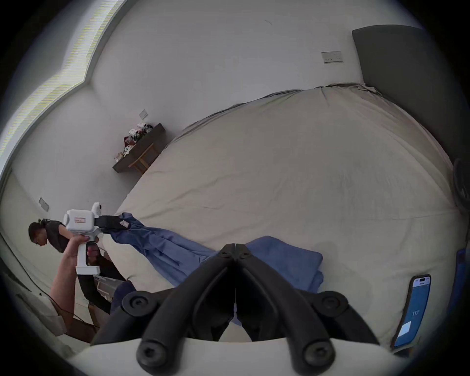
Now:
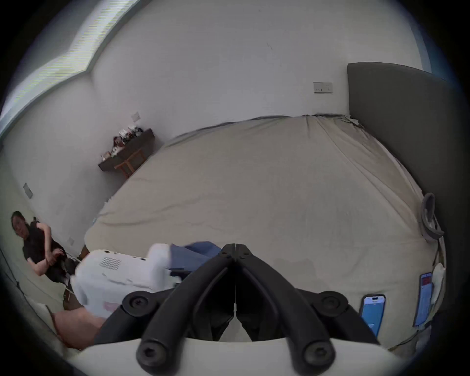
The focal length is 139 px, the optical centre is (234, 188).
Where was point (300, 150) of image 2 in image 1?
[322, 118]
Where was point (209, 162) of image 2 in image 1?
[224, 143]
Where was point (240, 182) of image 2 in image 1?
[261, 157]
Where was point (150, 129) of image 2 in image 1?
[159, 124]
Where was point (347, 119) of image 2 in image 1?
[363, 87]
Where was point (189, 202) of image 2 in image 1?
[206, 186]
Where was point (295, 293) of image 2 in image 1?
on the gripper
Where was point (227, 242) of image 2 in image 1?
[254, 225]
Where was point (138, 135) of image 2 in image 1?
[148, 132]
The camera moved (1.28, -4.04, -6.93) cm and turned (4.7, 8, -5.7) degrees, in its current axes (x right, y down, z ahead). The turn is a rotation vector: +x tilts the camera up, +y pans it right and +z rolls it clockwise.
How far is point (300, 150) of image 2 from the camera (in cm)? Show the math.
Match in image 1: (322, 118)
Lens distortion: too large to triangulate
Depth ≈ 63.6 cm
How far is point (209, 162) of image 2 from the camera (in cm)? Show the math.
Match in image 1: (224, 143)
Lens distortion: small
Without the rotation = (224, 143) rotated by (-4.7, -8, 5.7) degrees = (209, 153)
Shift in y = 153 - 162 = -9 px, too small to triangulate
Depth ≈ 77.2 cm
